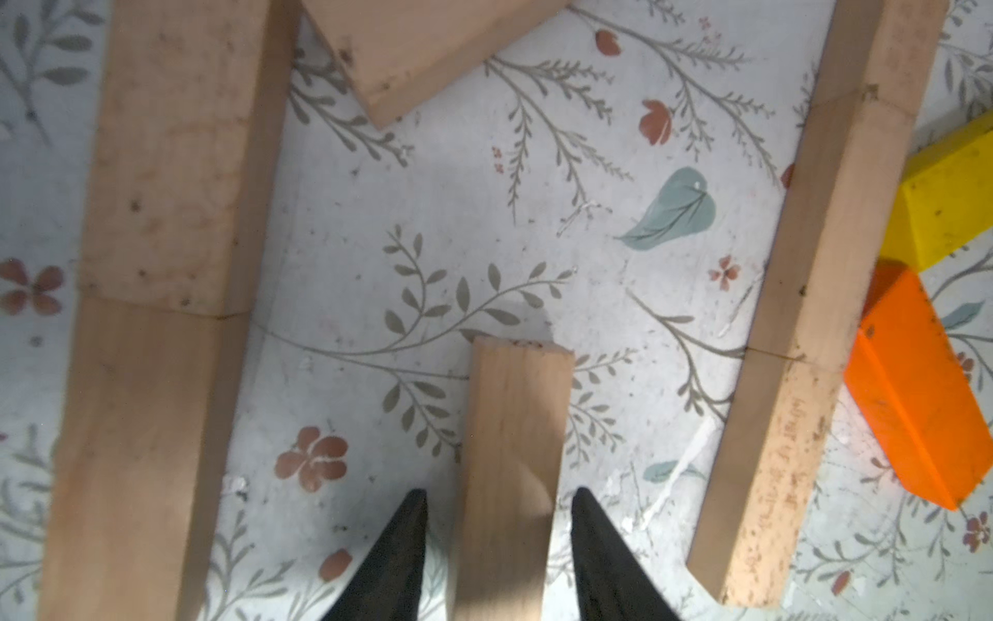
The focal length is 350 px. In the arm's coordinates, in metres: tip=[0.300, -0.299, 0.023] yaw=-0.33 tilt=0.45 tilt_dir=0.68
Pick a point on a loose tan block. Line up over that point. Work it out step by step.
Loose tan block: at (513, 430)
Spot straight below the gripper: (496, 505)
Gap right in the picture ≈ 0.000 m
Gap up in the picture ≈ 0.025 m
Picture right, in the arm's axes = (cos(yaw), sin(yaw)) = (cos(-0.33), sin(-0.33)) = (0.946, -0.324)
Picture up, in the arm's axes = (-sin(yaw), cos(yaw)) = (0.324, 0.946)
Move = gap right × picture right + gap up × picture up = 0.000 × (0.946, -0.324) + 0.025 × (0.324, 0.946) = (0.008, 0.024) m
Goal = tip + move = (0.300, -0.299) + (0.008, 0.024) = (0.308, -0.275) m
Length of the move = √(0.008² + 0.024²) = 0.025 m
Lined up before the move (within 0.02 m)? 0.025 ≥ 0.02, so no
